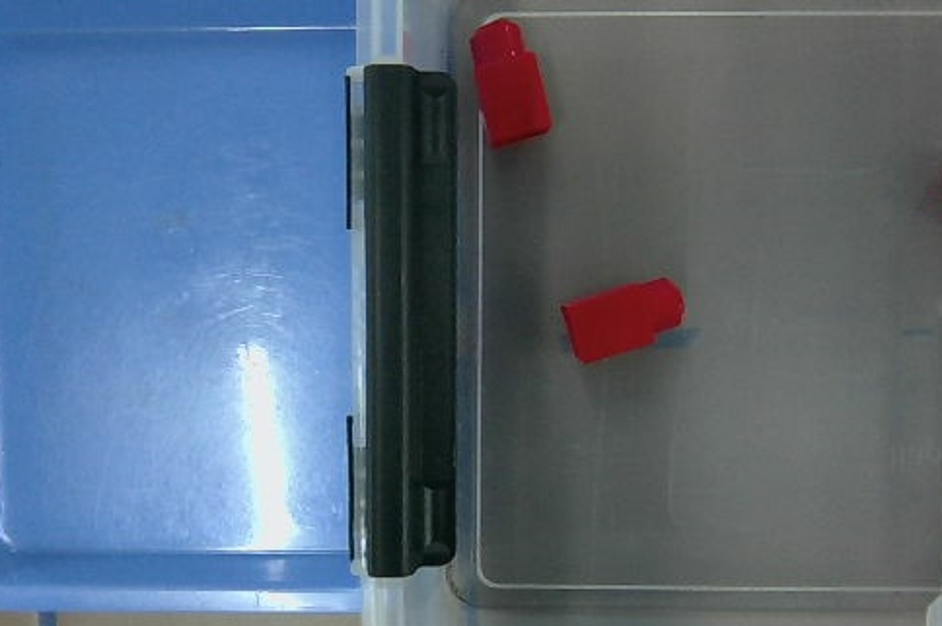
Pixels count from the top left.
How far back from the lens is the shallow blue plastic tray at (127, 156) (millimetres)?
I'd say 481 mm.

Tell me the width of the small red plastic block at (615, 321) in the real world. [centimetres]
Close to 3.1 cm.

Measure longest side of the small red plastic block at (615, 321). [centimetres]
Estimated 6.1 cm.

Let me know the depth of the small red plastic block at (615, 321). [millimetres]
I'd say 444 mm.

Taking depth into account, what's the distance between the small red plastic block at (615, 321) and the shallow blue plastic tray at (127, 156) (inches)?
roughly 10.7 in

